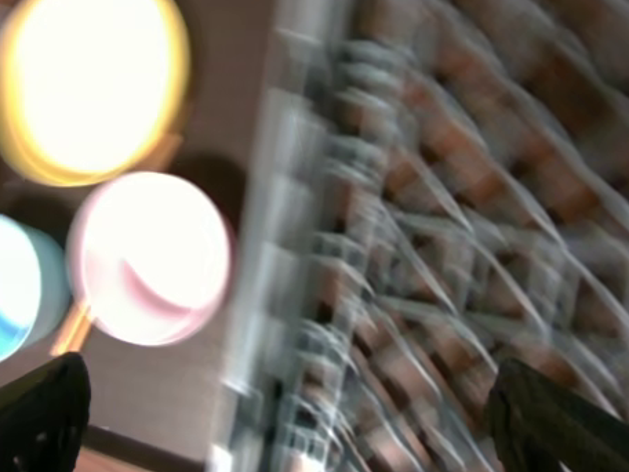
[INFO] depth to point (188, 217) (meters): 0.33
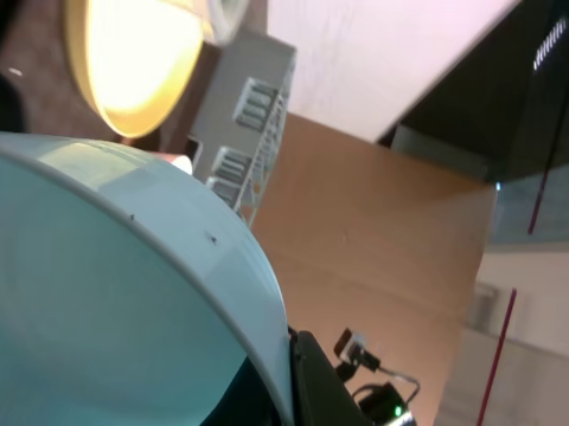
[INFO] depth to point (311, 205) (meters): 1.13
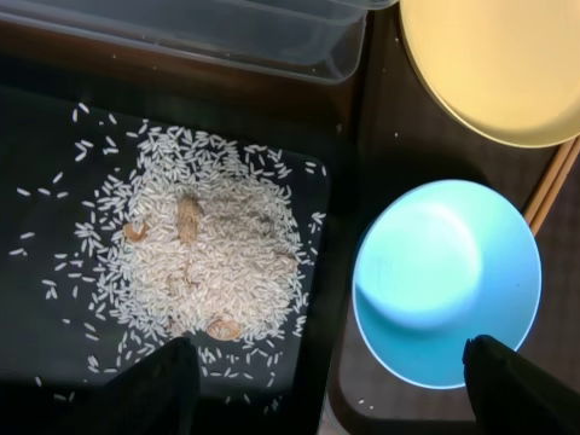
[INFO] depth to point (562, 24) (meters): 0.27
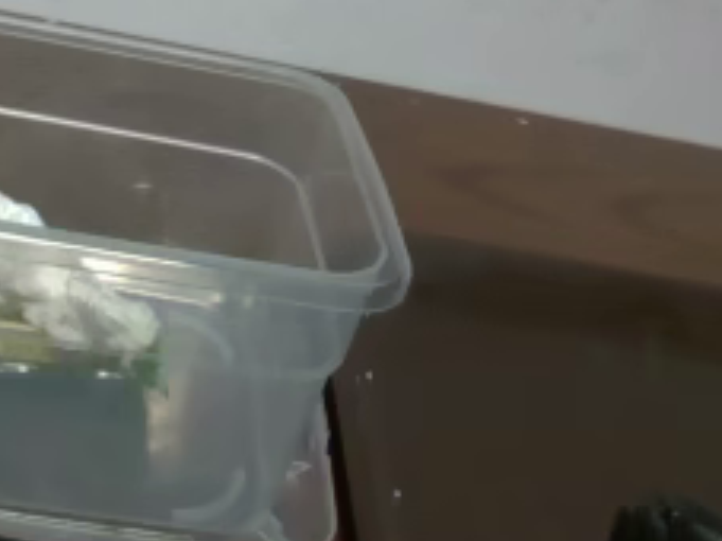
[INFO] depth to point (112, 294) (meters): 0.24
